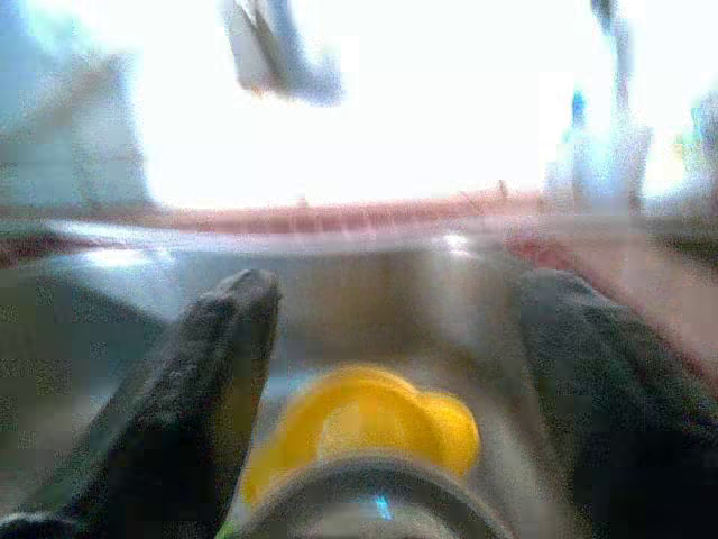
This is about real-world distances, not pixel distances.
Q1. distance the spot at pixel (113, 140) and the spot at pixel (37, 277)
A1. 13.1 cm

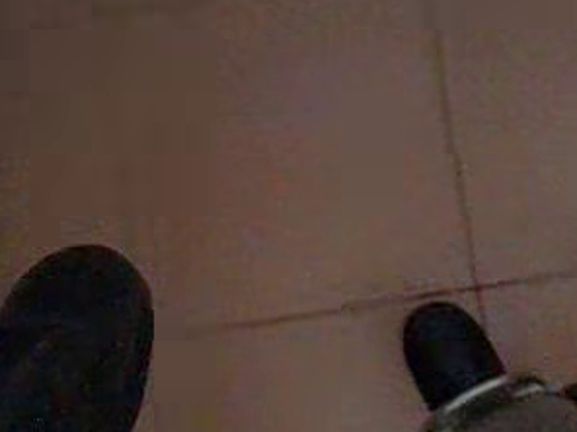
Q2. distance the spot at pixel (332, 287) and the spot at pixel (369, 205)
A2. 7.7 cm

